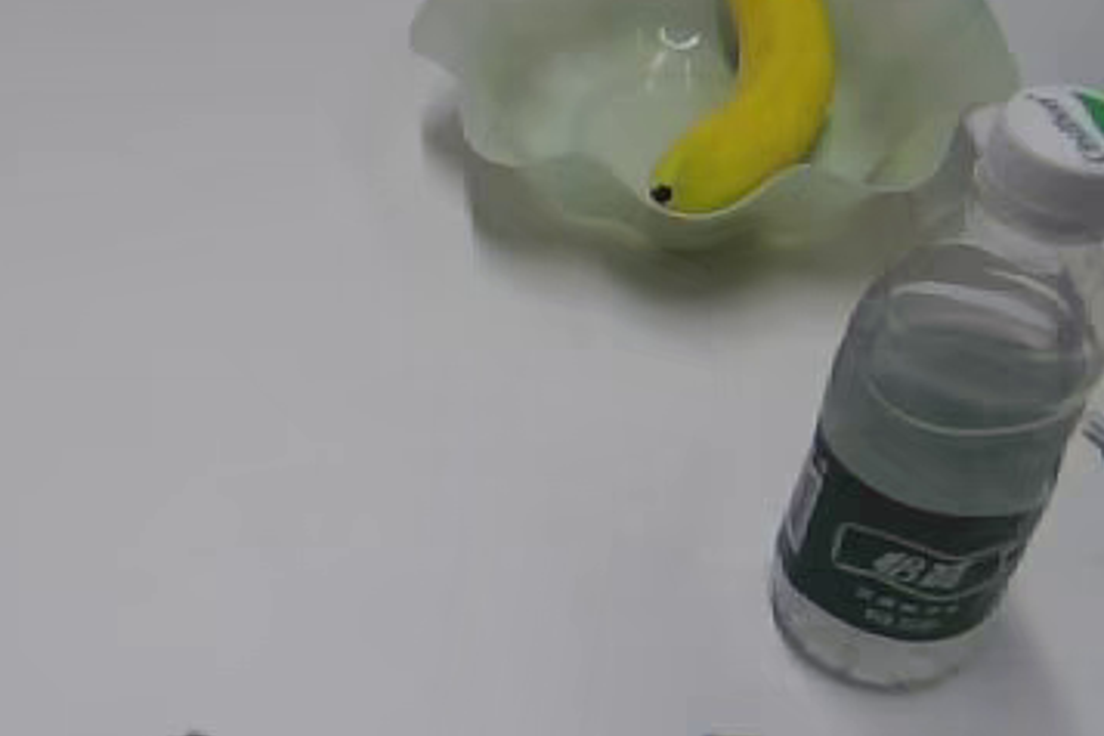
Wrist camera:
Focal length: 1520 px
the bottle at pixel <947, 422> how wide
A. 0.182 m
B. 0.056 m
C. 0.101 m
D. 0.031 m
B

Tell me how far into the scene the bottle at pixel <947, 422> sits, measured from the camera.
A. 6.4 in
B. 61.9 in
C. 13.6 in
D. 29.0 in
C

